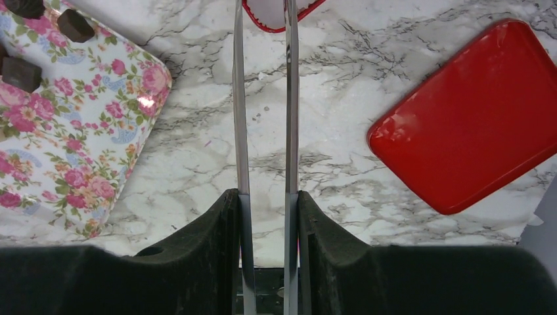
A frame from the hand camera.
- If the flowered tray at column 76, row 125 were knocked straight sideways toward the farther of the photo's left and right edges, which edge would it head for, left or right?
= right
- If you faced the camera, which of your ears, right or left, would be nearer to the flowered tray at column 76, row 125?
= right
